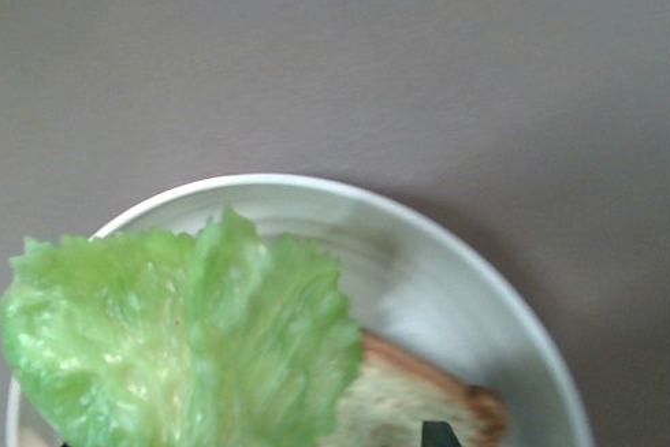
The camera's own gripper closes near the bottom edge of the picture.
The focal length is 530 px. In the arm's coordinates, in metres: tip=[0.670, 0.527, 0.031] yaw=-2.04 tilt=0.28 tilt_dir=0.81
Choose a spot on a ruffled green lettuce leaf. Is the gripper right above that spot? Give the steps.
Ruffled green lettuce leaf: pixel (182, 369)
Going straight down, the gripper lands at: (273, 434)
Gap right in the picture ≈ -0.006 m
Gap up in the picture ≈ 0.033 m
Picture right, in the arm's axes = (cos(yaw), sin(yaw)) = (cos(-2.04), sin(-2.04)) = (-0.452, -0.892)
Picture up, in the arm's axes = (-sin(yaw), cos(yaw)) = (0.892, -0.452)
Move = gap right · picture right + gap up · picture up = -0.006 · (-0.452, -0.892) + 0.033 · (0.892, -0.452) = (0.032, -0.010) m
Goal = tip + move = (0.670, 0.527) + (0.032, -0.010) = (0.702, 0.517) m
Distance to move = √(0.032² + (-0.010)²) = 0.034 m
Lined up (within 0.02 m)? 0.034 ≥ 0.02, so no
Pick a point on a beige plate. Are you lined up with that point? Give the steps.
Beige plate: pixel (490, 301)
Going straight down, the gripper lands at: (273, 434)
Gap right in the picture ≈ 0.065 m
Gap up in the picture ≈ 0.040 m
Picture right, in the arm's axes = (cos(yaw), sin(yaw)) = (cos(-2.04), sin(-2.04)) = (-0.452, -0.892)
Picture up, in the arm's axes = (-sin(yaw), cos(yaw)) = (0.892, -0.452)
Move = gap right · picture right + gap up · picture up = 0.065 · (-0.452, -0.892) + 0.040 · (0.892, -0.452) = (0.006, -0.076) m
Goal = tip + move = (0.670, 0.527) + (0.006, -0.076) = (0.676, 0.451) m
Distance to move = √(0.006² + (-0.076)²) = 0.076 m
Lined up (within 0.02 m)? 0.076 ≥ 0.02, so no
